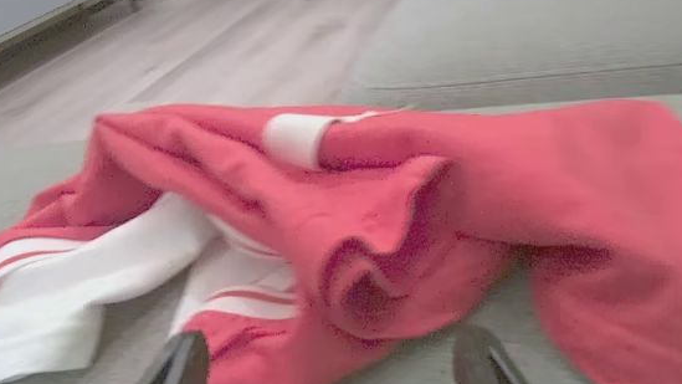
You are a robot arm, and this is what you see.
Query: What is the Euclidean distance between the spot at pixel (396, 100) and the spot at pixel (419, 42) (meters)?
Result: approx. 0.066 m
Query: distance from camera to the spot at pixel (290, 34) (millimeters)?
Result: approx. 2116 mm
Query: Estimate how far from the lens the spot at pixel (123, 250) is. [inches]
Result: approx. 9.4 in
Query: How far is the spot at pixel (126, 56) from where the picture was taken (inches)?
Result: approx. 90.9 in
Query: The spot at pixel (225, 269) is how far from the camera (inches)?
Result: approx. 9.3 in
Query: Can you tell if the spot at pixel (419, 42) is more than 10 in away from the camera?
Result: yes
